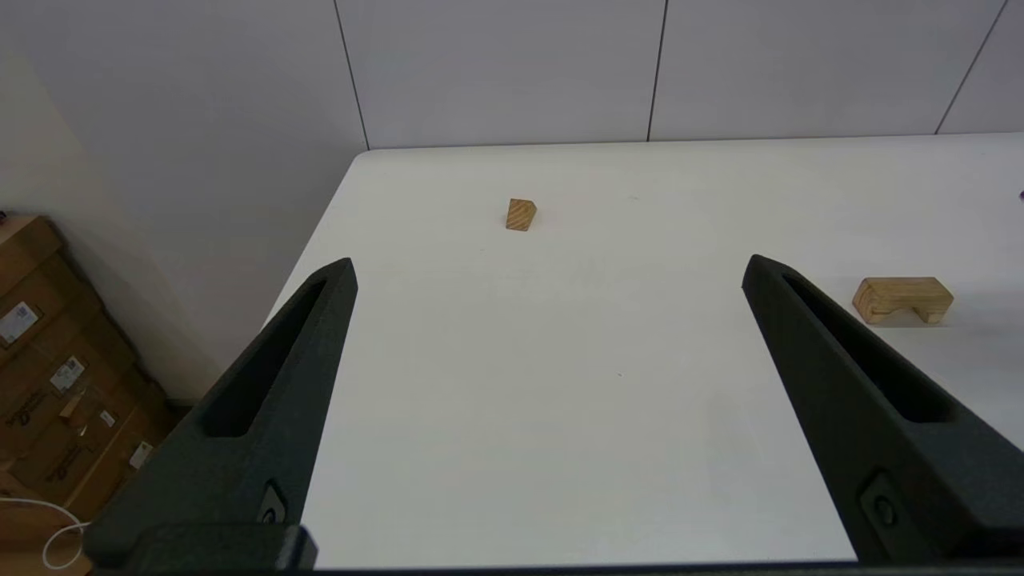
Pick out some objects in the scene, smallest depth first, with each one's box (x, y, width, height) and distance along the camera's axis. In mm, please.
1. small wooden block: [853, 277, 101, 47]; 433 mm
2. small wooden block: [506, 198, 31, 33]; 570 mm
3. brown cardboard box: [0, 289, 101, 125]; 848 mm
4. brown cardboard box: [0, 216, 62, 79]; 856 mm
5. brown cardboard box: [0, 254, 84, 112]; 878 mm
6. brown cardboard box: [0, 414, 106, 88]; 945 mm
7. brown cardboard box: [0, 314, 134, 144]; 1020 mm
8. brown cardboard box: [65, 409, 99, 113]; 1142 mm

